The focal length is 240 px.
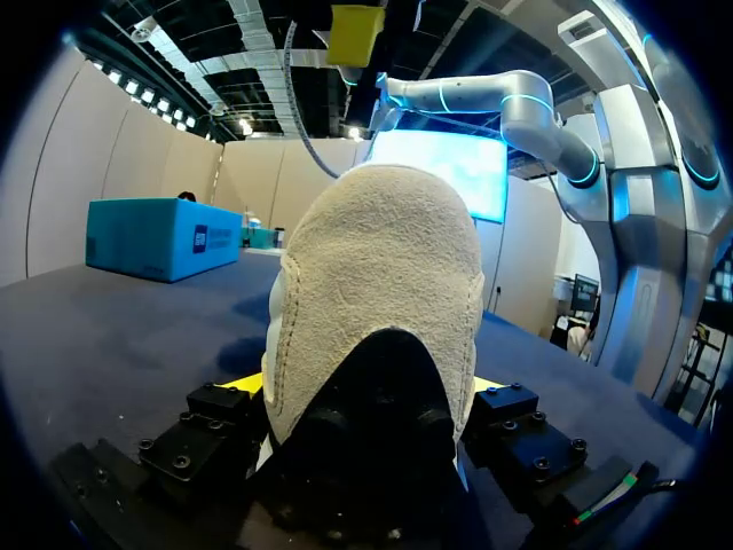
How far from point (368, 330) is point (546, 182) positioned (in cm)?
409.6

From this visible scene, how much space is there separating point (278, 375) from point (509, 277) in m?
2.628

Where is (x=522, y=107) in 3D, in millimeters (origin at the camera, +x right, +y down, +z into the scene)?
(310, -339, 303)

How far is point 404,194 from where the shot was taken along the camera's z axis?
0.078 meters

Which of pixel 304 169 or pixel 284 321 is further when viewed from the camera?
pixel 304 169

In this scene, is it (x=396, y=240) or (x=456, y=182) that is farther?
(x=456, y=182)

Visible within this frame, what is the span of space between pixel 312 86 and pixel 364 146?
8.134 ft

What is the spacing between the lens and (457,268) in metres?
0.079

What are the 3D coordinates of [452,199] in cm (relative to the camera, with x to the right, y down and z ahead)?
(3.3, -3.0, 8.1)

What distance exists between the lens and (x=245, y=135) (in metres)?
4.346

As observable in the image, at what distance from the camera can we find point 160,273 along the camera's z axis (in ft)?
0.987

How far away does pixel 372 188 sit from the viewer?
0.256ft

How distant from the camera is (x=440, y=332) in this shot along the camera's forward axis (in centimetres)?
7.2

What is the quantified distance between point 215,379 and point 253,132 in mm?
5942

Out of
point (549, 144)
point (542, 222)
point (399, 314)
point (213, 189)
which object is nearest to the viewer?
point (399, 314)

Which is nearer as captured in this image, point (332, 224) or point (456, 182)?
point (332, 224)

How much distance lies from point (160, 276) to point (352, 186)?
40.6 cm

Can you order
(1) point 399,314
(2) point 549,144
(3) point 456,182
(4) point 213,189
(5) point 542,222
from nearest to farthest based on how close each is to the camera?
(1) point 399,314
(2) point 549,144
(3) point 456,182
(5) point 542,222
(4) point 213,189

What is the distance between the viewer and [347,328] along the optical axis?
0.069 meters

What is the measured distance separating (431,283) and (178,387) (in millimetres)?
160

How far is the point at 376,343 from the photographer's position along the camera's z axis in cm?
6.4

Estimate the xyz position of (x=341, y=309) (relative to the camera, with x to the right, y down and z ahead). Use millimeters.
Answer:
(-7, 9, 71)

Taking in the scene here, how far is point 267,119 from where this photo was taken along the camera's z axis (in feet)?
13.006
